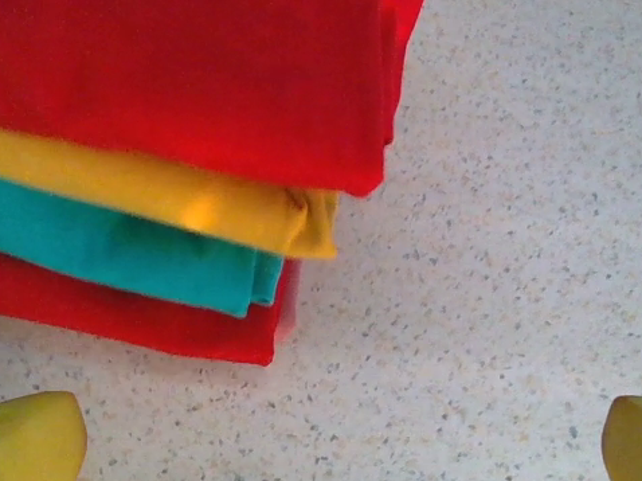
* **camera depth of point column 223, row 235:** 0.166 m
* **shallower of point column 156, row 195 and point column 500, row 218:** Point column 156, row 195
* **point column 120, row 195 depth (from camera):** 0.156 m
